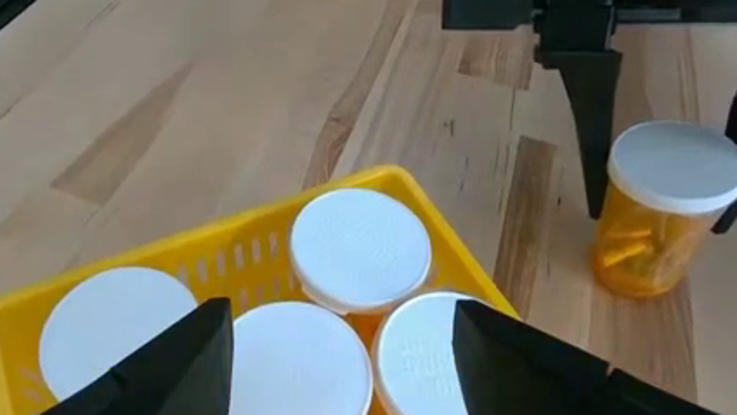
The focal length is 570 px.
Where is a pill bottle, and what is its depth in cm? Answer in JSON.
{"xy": [678, 169], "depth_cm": 21.1}
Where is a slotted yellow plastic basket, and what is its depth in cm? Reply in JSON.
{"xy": [228, 257], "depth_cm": 20.0}
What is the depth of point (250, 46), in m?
0.347
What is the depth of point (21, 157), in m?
0.283
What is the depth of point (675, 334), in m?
0.242
